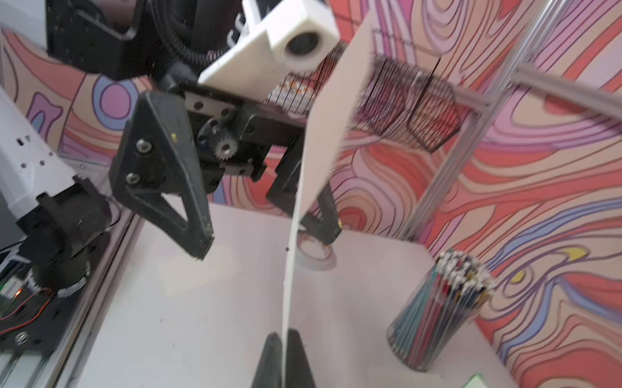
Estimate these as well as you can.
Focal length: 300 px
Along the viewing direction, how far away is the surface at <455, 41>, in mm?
Approximately 664 millimeters
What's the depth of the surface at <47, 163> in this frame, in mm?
Approximately 340 millimeters
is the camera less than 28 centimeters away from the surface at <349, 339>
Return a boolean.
False
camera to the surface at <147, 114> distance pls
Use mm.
Approximately 154 millimeters
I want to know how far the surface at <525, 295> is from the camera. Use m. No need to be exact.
Approximately 0.64 meters
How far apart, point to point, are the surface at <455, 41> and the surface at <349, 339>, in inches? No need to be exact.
Approximately 24 inches
